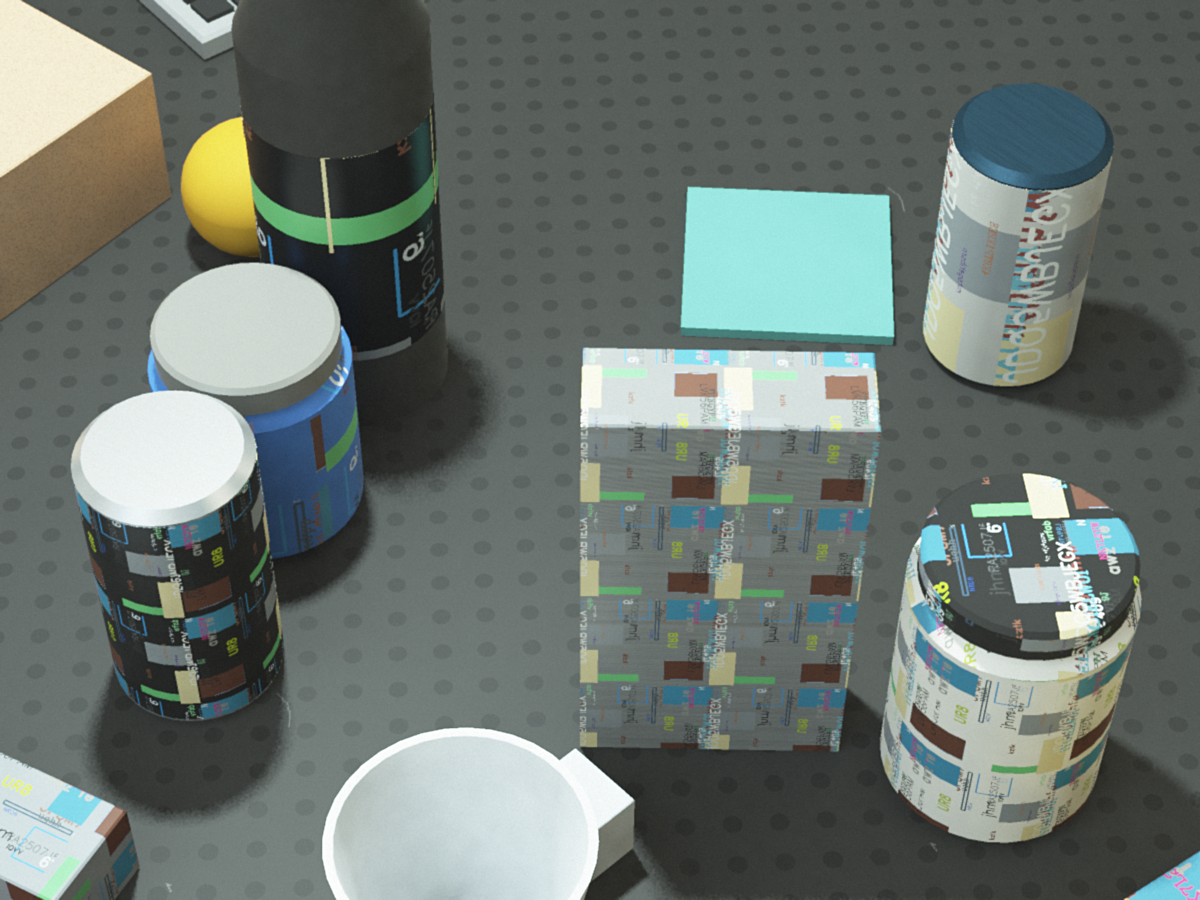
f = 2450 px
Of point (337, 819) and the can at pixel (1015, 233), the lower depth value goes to point (337, 819).
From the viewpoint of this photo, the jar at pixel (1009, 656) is 83.1 centimetres away.
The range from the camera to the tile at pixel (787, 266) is 111.6 centimetres.
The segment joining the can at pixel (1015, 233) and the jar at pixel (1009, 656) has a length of 23.5 centimetres.
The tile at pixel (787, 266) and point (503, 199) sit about 14.0 centimetres from each other.
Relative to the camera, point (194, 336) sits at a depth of 94.8 centimetres.
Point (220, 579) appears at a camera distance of 88.9 centimetres.
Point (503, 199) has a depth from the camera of 115.4 centimetres.
